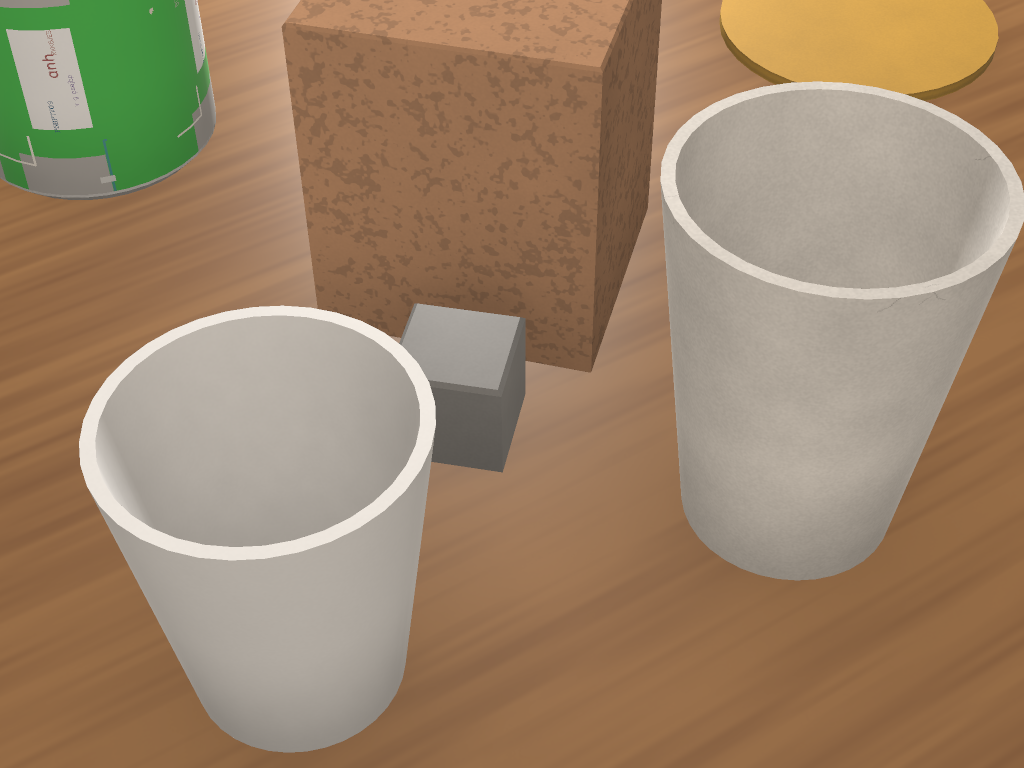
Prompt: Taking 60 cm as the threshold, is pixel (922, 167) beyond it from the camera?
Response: no

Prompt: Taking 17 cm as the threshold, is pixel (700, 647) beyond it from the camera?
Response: yes

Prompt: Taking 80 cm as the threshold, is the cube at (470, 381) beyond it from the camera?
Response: no

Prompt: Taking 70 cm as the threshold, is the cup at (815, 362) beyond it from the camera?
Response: no

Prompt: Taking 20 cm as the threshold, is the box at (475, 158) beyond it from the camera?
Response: yes

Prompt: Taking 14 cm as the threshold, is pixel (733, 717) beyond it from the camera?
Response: yes

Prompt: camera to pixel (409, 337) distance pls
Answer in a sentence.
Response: The distance from the camera to pixel (409, 337) is 37.9 cm.

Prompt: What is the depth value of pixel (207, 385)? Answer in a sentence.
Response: The range from the camera to pixel (207, 385) is 31.8 cm.

